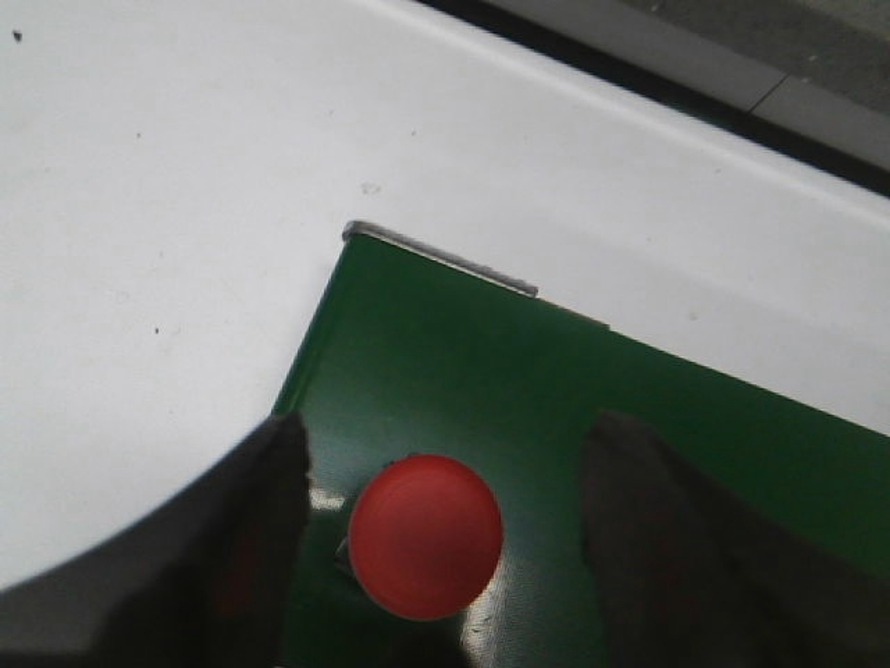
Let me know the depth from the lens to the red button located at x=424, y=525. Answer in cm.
15.1 cm
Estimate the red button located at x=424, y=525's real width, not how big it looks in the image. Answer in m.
0.035 m
